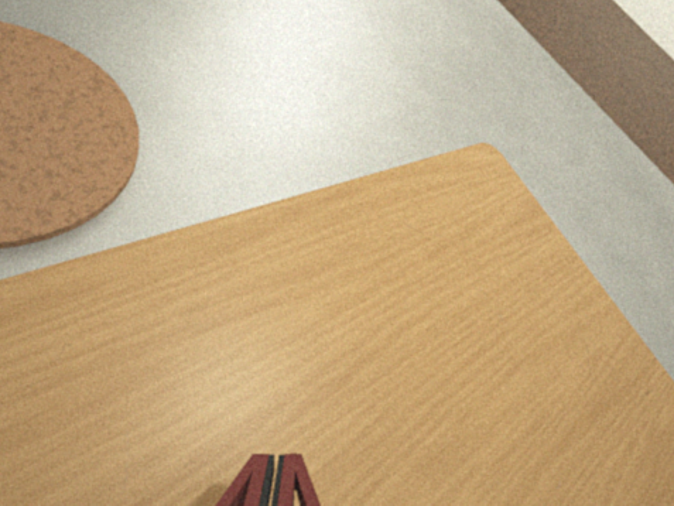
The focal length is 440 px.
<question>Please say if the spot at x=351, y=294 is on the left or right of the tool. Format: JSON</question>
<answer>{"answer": "right"}</answer>
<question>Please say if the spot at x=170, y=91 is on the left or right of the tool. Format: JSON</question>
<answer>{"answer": "left"}</answer>
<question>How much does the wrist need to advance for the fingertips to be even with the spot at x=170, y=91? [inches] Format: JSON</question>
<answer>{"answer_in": 3.4}</answer>
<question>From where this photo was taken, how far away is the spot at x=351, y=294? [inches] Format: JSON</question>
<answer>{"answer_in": 7.3}</answer>
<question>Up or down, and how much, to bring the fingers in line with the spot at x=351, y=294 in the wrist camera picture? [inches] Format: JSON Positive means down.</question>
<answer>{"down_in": -1.3}</answer>
